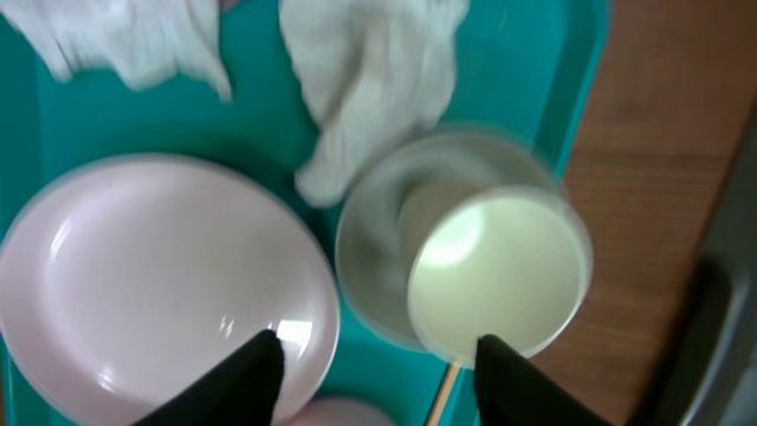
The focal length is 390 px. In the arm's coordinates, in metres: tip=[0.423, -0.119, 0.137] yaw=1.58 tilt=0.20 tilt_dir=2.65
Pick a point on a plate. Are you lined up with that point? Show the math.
Plate: pixel (161, 262)
Spot straight below the gripper: (356, 218)
Offset right in the picture: about -0.114 m
Offset up in the picture: about -0.032 m
Picture right, in the arm's axes = (cos(yaw), sin(yaw)) = (cos(1.58), sin(1.58)) = (-0.009, 1.000)
Picture up, in the arm's axes = (-sin(yaw), cos(yaw)) = (-1.000, -0.009)
Move = offset right * picture right + offset up * picture up = -0.114 * (-0.009, 1.000) + (-0.032) * (-1.000, -0.009) = (0.033, -0.114) m
Target = tip + move = (0.423, -0.119) + (0.033, -0.114) = (0.456, -0.233) m
Length of the move = sqrt(0.033^2 + (-0.114)^2) = 0.119 m
Lined up (within 0.02 m)? 0.119 >= 0.02, so no
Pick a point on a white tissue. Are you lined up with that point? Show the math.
White tissue: pixel (371, 46)
Spot straight below the gripper: (356, 218)
Offset right in the picture: about 0.006 m
Offset up in the picture: about 0.083 m
Picture right, in the arm's axes = (cos(yaw), sin(yaw)) = (cos(1.58), sin(1.58)) = (-0.009, 1.000)
Picture up, in the arm's axes = (-sin(yaw), cos(yaw)) = (-1.000, -0.009)
Move = offset right * picture right + offset up * picture up = 0.006 * (-0.009, 1.000) + 0.083 * (-1.000, -0.009) = (-0.083, 0.005) m
Target = tip + move = (0.423, -0.119) + (-0.083, 0.005) = (0.340, -0.114) m
Length of the move = sqrt((-0.083)^2 + 0.005^2) = 0.083 m
Lined up (within 0.02 m)? 0.083 >= 0.02, so no
